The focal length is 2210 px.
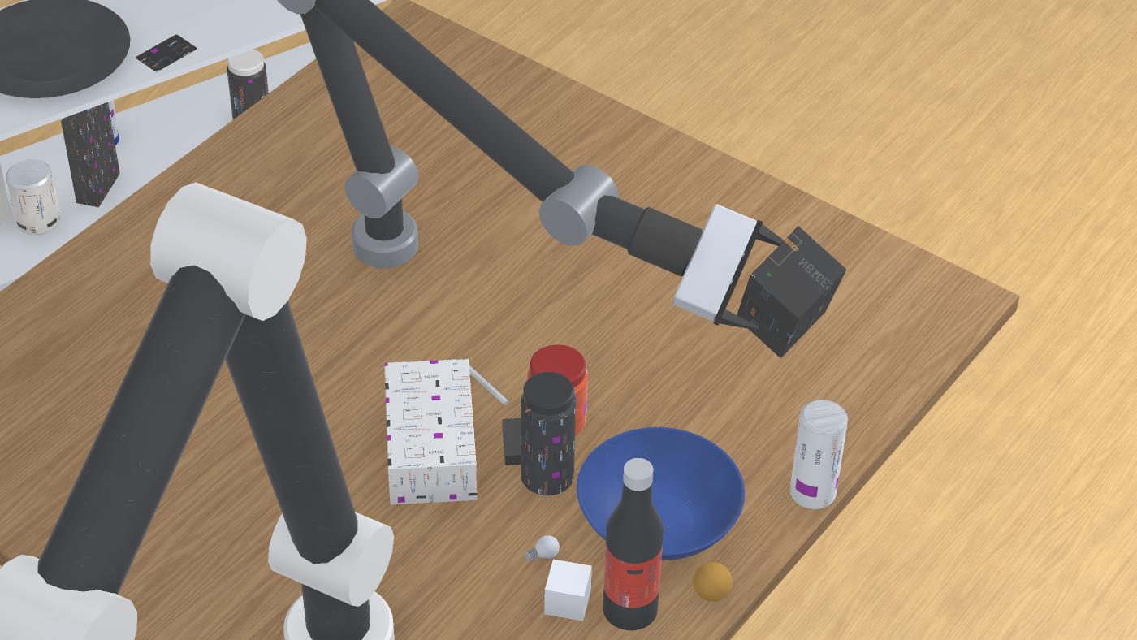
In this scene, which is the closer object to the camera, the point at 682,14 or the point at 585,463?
the point at 585,463

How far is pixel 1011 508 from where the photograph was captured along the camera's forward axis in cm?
333.5

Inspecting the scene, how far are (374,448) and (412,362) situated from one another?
0.11 meters

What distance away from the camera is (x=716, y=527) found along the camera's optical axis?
2.48 metres

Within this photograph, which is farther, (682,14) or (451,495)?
(682,14)

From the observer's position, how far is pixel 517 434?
2.57 m

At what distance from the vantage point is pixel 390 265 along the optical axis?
2.78m

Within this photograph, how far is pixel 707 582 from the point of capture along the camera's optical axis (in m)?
2.40

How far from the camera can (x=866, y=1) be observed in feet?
13.87

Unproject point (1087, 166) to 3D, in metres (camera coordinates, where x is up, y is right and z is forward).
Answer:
(0.271, 0.913, 3.898)

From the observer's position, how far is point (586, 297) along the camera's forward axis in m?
2.76

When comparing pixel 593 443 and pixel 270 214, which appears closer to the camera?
pixel 270 214

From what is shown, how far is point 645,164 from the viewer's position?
2941 mm

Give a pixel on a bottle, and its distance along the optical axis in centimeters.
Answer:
[633, 552], 230.3 centimeters

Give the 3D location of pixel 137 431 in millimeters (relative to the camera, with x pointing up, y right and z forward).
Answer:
(-89, -345, 1771)

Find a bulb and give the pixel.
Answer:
(543, 548)

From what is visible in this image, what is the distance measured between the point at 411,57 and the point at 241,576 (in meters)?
0.61

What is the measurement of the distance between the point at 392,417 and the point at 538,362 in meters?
0.18

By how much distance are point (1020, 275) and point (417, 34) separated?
1.17m
